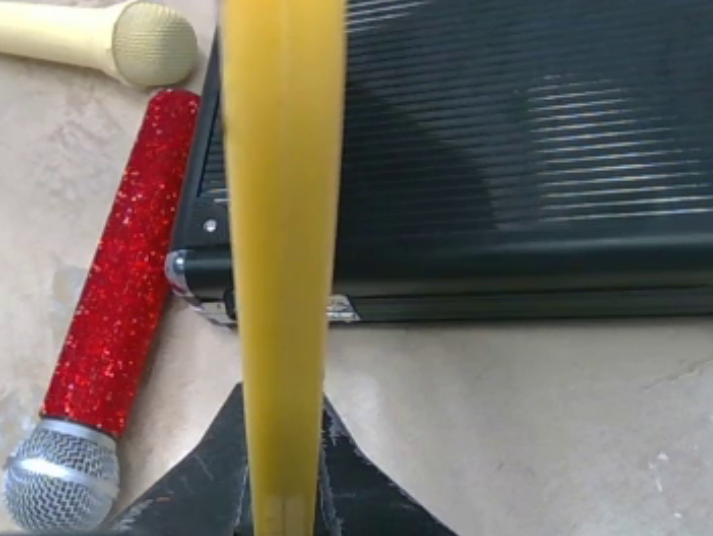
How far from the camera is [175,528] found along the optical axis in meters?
0.079

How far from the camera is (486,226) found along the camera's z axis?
0.300 metres

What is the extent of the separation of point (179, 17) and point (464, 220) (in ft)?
0.758

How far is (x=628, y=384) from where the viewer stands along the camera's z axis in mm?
317

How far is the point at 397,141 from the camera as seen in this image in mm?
328

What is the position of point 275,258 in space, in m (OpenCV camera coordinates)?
(-0.007, -0.001, 0.065)

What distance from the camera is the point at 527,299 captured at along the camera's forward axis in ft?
1.020

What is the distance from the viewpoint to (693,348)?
0.317 m

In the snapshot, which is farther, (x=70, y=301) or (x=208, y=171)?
(x=70, y=301)

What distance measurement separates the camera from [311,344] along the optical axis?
0.237 ft

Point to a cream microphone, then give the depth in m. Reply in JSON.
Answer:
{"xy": [55, 35], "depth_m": 0.468}

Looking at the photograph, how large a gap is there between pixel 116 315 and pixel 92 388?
3.6 centimetres

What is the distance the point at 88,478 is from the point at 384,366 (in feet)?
0.445

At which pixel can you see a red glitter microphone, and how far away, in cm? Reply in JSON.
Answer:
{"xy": [116, 297], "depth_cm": 36.6}

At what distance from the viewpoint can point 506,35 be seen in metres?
0.338

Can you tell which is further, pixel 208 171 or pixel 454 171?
pixel 208 171

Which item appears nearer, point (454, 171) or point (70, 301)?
point (454, 171)

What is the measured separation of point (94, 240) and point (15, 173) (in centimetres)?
8.8

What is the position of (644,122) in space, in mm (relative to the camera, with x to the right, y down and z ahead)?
(104, -52, 301)

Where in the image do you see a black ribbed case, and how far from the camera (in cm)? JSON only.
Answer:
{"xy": [602, 74], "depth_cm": 31.6}
